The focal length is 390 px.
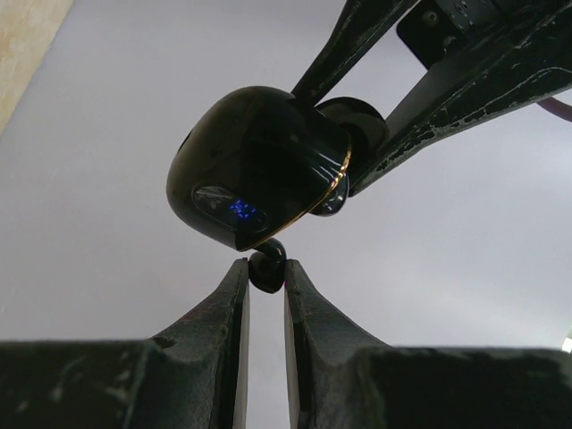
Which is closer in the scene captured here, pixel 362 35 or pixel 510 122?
pixel 362 35

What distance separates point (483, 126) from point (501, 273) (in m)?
0.247

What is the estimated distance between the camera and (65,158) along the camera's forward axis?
0.470m

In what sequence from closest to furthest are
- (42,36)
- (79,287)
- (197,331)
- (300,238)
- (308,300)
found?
(197,331)
(308,300)
(42,36)
(79,287)
(300,238)

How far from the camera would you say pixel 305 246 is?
0.559 meters

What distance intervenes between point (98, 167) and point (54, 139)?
0.060 m

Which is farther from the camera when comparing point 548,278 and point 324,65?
point 548,278

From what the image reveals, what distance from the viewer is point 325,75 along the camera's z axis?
11.0 cm

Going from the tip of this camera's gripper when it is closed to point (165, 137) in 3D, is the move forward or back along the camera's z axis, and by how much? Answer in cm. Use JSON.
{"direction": "forward", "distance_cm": 35.4}

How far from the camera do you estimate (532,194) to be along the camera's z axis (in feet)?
2.184

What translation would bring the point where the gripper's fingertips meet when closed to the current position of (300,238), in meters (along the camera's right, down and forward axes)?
(0.027, 0.013, 0.408)

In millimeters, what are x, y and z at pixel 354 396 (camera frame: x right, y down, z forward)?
(7, 19, 40)

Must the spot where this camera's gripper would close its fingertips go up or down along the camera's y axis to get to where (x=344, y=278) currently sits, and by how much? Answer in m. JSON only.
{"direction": "down", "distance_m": 0.074}

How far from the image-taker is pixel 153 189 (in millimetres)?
500

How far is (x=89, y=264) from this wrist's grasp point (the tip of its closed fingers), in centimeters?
41.3

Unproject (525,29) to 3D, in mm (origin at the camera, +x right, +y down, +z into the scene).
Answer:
(62, -48, 100)

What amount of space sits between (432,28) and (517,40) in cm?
13.5

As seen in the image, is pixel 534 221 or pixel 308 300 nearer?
pixel 308 300

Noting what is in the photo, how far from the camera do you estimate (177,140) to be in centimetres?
50.8

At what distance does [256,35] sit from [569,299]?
2.304ft

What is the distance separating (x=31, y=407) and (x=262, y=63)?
0.552 metres

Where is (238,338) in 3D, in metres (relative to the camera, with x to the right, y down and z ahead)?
(-0.010, 0.026, 0.082)

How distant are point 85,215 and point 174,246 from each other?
0.381 ft

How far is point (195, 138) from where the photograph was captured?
0.306 ft

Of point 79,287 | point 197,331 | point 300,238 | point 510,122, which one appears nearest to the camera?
point 197,331

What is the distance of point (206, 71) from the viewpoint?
514 millimetres

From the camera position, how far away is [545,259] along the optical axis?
0.679 metres
